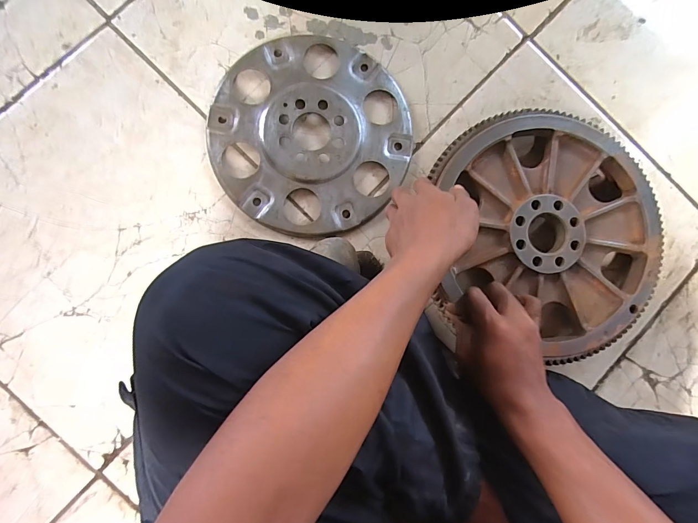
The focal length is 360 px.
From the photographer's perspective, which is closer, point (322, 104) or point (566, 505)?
point (566, 505)

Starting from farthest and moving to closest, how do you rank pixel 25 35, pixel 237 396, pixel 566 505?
1. pixel 25 35
2. pixel 566 505
3. pixel 237 396

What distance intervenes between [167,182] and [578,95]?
1.882ft

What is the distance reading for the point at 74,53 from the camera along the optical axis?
17.60 inches

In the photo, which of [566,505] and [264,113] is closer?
[566,505]

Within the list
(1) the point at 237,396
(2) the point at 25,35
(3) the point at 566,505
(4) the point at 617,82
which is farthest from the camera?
(4) the point at 617,82

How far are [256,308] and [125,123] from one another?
0.365 m

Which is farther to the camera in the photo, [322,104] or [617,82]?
[617,82]

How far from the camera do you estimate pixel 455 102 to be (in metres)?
0.492

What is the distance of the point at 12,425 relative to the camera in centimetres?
43.6

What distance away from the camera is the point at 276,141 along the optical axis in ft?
1.501

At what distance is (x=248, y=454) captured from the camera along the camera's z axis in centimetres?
19.4

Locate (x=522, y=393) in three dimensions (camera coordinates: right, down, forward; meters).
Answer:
(0.167, 0.127, 0.344)

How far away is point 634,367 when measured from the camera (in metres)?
0.500

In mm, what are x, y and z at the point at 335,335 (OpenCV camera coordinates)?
(-9, 51, 247)

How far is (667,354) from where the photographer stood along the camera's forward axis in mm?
506

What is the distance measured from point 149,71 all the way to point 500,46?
1.557 ft

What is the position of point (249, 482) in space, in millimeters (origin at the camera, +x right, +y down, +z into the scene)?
(-52, 114, 185)

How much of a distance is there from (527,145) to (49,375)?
692mm

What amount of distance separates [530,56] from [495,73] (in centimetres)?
5.7

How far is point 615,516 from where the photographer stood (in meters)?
0.275

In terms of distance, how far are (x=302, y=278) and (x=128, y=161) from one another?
331mm

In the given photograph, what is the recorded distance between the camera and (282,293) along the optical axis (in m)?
0.261
